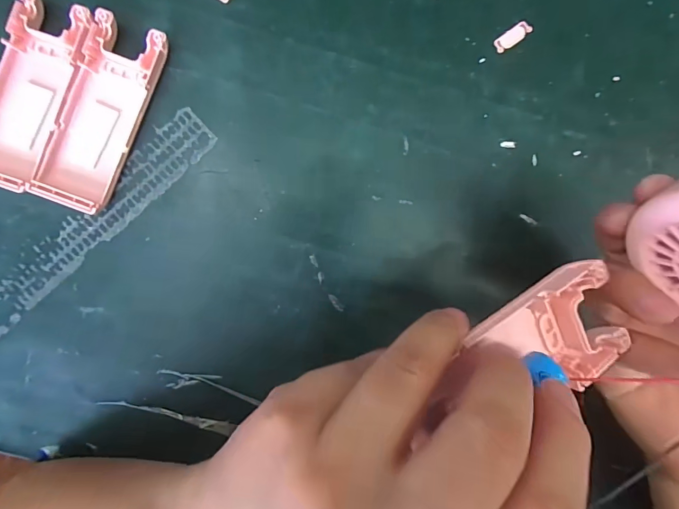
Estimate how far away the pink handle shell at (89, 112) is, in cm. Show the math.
Endpoints: (112, 12), (44, 198)
Actual span ≈ 11.0 cm
Apparent span = √((112 - 44)² + (198 - 12)²) = 198 px
Focal length ≈ 370 px
Depth = focal length × actual span / apparent span = 370 × 11.0 / 198 = 20.6 cm
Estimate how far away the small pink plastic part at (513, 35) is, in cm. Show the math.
Endpoints: (496, 50), (530, 25)
Actual span ≈ 2.5 cm
Apparent span = √((530 - 496)² + (50 - 25)²) = 42 px
Depth = focal length × actual span / apparent span = 370 × 2.5 / 42 = 22.0 cm
